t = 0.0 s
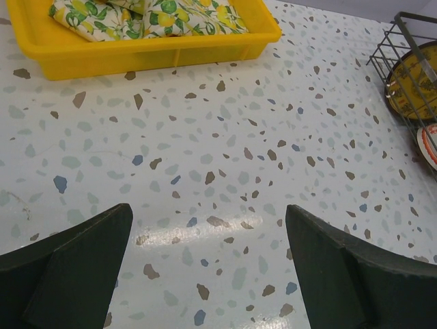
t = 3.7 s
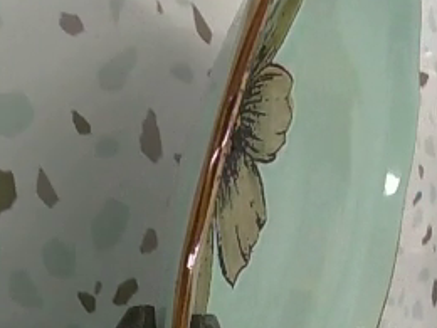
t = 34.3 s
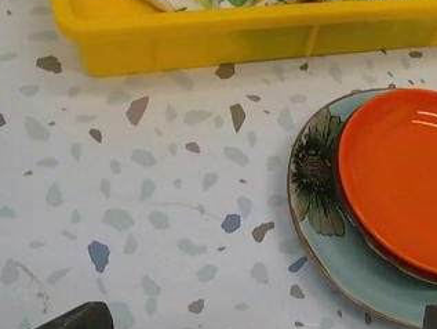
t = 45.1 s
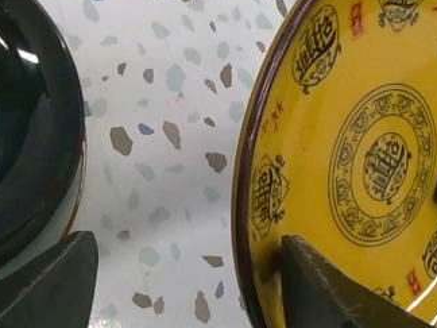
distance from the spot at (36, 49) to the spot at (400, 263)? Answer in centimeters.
18.6 centimetres

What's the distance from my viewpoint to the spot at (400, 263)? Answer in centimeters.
18.9 centimetres

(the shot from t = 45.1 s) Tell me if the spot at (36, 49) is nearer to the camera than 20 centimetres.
no

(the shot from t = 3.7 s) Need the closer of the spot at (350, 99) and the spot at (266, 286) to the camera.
the spot at (266, 286)

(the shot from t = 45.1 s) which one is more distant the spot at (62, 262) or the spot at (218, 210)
the spot at (218, 210)

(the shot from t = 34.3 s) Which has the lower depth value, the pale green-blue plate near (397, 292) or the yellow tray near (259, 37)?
the pale green-blue plate

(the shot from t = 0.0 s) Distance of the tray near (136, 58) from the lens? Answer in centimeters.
36.2 centimetres

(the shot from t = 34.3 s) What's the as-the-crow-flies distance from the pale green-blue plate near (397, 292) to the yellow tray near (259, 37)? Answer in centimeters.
21.5 centimetres

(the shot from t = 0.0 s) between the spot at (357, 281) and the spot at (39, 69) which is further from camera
the spot at (39, 69)

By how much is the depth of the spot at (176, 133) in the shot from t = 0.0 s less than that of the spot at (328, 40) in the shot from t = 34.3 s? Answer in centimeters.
7.5 centimetres

